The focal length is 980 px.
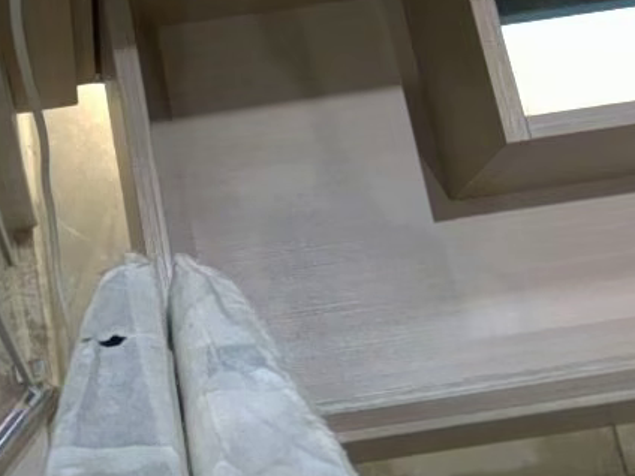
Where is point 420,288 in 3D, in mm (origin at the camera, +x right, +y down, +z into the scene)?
(72, 39, 780)

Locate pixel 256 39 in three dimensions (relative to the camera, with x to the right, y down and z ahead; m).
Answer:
(-0.054, -0.160, 0.819)

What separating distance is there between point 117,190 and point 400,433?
0.543m

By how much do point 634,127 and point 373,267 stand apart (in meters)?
0.196

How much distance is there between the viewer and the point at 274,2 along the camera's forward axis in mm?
814

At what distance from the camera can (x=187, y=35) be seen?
81.0 cm

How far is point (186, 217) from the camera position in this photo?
2.490 feet

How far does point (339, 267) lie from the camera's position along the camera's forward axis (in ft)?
2.528

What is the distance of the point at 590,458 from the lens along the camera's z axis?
1.018 meters

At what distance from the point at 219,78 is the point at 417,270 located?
0.711 feet

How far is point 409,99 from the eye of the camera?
819 mm

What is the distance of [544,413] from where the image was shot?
1.857ft

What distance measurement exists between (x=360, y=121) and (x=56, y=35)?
0.248 metres

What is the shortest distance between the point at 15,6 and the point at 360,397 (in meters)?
0.373

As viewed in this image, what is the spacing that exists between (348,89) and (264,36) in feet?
0.263

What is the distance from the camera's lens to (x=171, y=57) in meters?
0.802

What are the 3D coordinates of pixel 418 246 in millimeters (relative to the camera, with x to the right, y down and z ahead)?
(71, 8, 789)

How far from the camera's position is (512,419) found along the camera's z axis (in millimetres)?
567
